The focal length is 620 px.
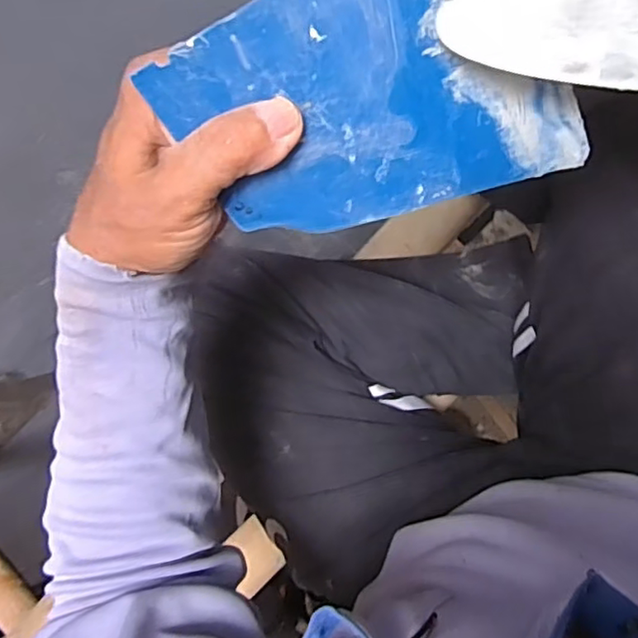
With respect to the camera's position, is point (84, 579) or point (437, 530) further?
point (437, 530)

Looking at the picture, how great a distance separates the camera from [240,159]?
238 mm

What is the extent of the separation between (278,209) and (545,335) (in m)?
0.280

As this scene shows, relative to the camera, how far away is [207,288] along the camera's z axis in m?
0.513

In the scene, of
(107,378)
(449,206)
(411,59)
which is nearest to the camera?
(411,59)

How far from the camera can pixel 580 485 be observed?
37.8cm

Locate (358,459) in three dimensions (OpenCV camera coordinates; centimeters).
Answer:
(3.3, 11.7, 51.1)

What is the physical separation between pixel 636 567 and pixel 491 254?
15.44 inches

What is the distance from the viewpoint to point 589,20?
0.206 meters

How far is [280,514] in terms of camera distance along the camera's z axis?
0.518 meters

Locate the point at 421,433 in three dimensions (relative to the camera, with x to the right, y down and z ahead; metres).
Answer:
(0.091, 0.101, 0.538)

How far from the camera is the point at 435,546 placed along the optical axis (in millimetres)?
395

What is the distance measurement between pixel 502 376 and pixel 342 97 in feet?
1.225

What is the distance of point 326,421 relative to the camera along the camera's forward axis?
1.677ft

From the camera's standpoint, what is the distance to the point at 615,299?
38.4cm

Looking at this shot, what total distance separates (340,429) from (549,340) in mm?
183

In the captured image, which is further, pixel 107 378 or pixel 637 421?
pixel 637 421

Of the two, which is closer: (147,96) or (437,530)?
(147,96)

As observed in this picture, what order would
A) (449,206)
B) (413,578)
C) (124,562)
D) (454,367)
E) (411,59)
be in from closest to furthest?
(411,59) → (124,562) → (413,578) → (454,367) → (449,206)

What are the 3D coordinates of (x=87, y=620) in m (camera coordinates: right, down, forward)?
(-0.110, 0.144, 0.309)

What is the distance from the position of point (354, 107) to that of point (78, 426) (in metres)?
0.200

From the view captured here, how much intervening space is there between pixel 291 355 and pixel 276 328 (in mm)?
25

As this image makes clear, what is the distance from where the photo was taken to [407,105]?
0.241m
